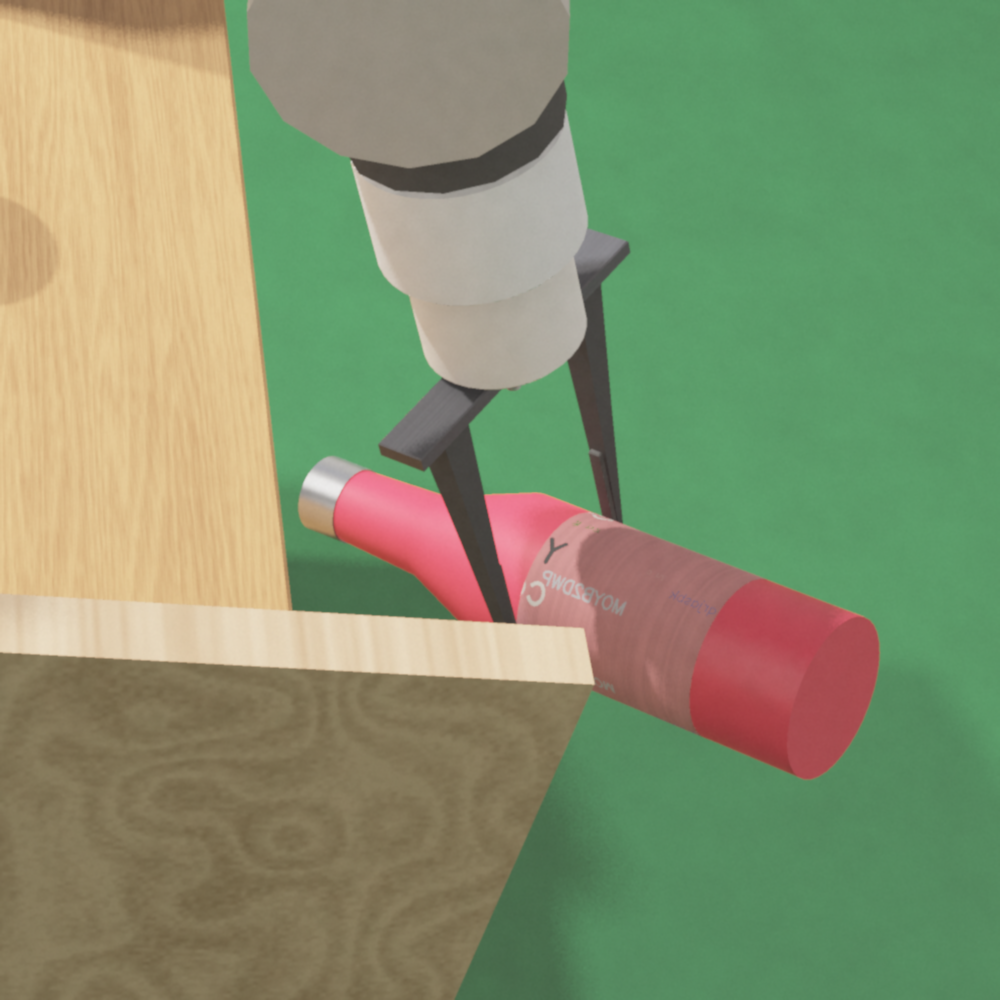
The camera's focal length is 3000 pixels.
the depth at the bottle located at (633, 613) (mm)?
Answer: 1049 millimetres
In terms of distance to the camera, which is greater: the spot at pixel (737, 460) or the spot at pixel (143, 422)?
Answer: the spot at pixel (737, 460)
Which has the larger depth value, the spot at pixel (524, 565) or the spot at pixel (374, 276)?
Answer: the spot at pixel (374, 276)
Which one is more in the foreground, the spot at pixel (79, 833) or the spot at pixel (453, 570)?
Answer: the spot at pixel (79, 833)
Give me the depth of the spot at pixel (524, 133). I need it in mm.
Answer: 920 millimetres
